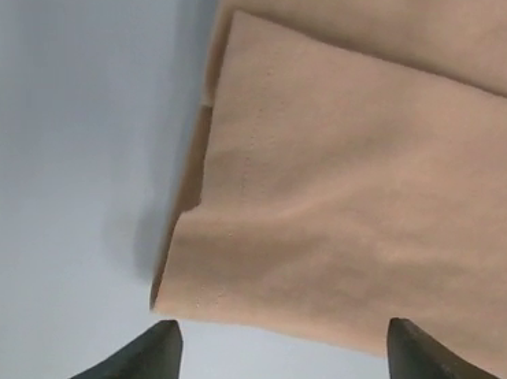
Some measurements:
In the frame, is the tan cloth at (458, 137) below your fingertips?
no

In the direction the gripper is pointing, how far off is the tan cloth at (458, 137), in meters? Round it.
0.08 meters

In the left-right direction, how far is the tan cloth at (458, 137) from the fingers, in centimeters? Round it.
7 centimeters right

